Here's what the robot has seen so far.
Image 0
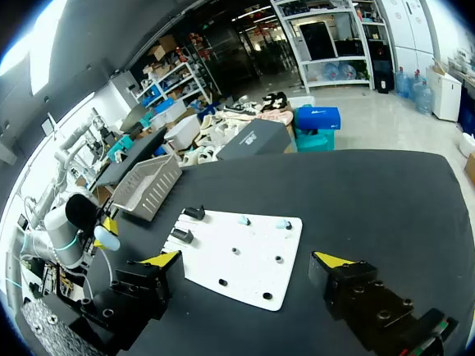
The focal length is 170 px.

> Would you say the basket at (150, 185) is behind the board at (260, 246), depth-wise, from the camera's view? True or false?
true
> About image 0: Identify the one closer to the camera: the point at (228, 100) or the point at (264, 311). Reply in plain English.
The point at (264, 311) sits closer.
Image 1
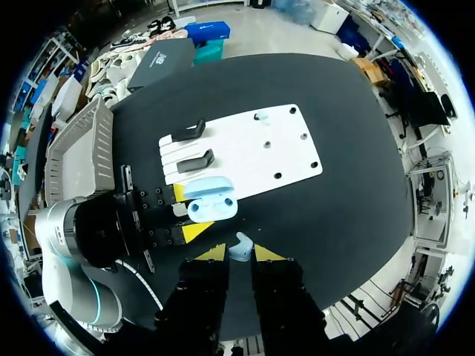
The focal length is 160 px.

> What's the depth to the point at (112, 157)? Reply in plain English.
279 mm, roughly.
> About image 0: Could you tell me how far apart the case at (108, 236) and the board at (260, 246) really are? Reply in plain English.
Around 256 mm, point to point.
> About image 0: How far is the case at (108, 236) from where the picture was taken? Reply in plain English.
That's 209 mm.
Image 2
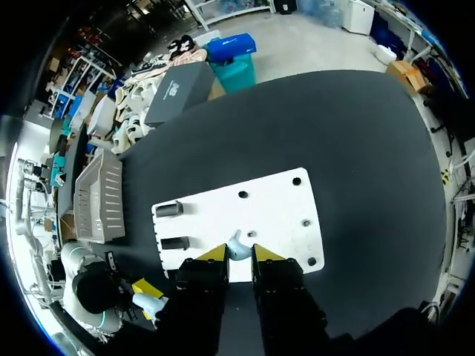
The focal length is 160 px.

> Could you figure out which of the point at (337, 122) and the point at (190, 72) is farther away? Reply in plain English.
Looks like the point at (190, 72).
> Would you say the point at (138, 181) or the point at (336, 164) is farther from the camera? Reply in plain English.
That's the point at (138, 181).
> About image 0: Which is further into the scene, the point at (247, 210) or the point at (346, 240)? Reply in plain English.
The point at (247, 210) is farther.
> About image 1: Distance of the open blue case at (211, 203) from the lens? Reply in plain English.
I'd estimate 148 mm.
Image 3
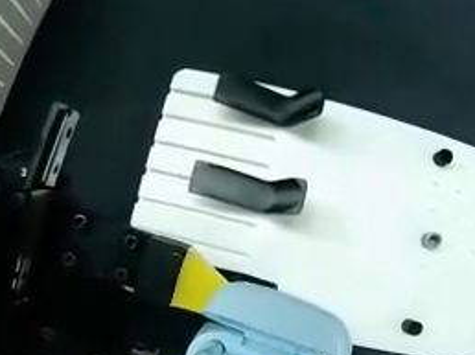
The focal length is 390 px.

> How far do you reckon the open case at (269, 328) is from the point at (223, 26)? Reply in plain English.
~245 mm
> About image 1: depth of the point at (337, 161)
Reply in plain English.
The point at (337, 161) sits about 294 mm away.
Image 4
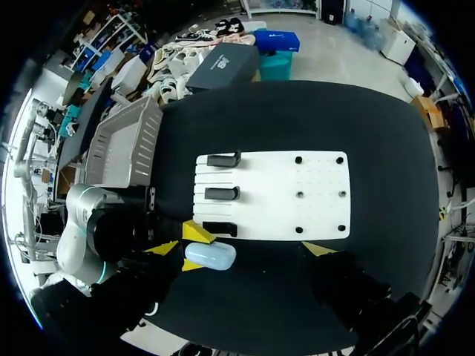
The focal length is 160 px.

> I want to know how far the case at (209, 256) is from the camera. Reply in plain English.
That's 146 mm.
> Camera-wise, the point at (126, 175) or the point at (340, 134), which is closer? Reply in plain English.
That's the point at (340, 134).
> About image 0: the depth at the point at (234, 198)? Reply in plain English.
Approximately 394 mm.
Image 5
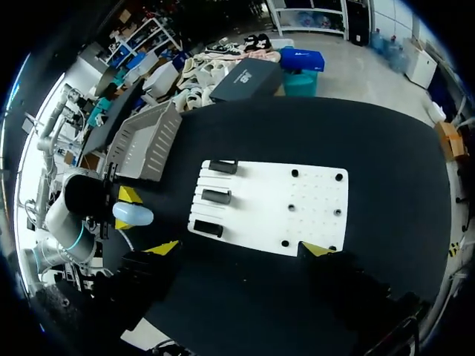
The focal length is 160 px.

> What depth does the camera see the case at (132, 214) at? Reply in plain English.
Looks like 146 mm.
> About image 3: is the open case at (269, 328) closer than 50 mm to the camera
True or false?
false
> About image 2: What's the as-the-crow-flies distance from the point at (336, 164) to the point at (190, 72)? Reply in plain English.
My estimate is 643 mm.
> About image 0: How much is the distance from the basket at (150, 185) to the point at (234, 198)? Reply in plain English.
278 mm
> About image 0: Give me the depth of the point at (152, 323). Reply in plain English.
Approximately 234 mm.
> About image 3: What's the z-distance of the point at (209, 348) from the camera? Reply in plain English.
It's roughly 114 mm from the lens.
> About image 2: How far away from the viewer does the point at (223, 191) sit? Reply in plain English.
Around 246 mm.
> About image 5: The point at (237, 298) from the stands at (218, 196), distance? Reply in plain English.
I'd say 202 mm.
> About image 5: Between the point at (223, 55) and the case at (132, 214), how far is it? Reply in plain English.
Approximately 1073 mm.
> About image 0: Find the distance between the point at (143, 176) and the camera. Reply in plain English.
It's roughly 772 mm from the lens.
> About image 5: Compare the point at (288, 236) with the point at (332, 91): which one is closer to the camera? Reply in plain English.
The point at (288, 236) sits closer.
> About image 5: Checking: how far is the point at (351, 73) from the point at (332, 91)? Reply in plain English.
Roughly 540 mm in a straight line.
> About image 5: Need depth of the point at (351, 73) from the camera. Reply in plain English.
Approximately 1082 mm.
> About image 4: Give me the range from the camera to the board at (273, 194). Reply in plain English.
Somewhere near 267 mm.
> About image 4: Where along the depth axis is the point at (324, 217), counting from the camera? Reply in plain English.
It's about 240 mm away.
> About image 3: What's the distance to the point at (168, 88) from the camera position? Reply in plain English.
That's 279 mm.
